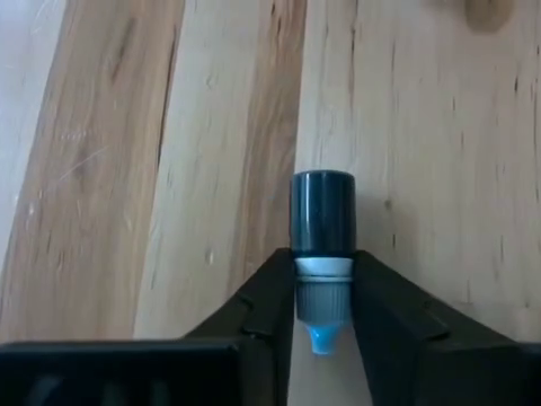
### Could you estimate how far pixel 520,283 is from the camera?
Approx. 10.5 cm

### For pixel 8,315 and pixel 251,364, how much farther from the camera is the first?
Approx. 6.5 cm

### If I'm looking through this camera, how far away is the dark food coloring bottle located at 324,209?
Approx. 9.8 cm

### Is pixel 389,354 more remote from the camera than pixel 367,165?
No

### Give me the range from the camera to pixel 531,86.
Approx. 11.8 cm

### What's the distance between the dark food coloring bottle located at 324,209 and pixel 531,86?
Approx. 8.8 cm

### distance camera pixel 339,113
Approx. 12.1 cm

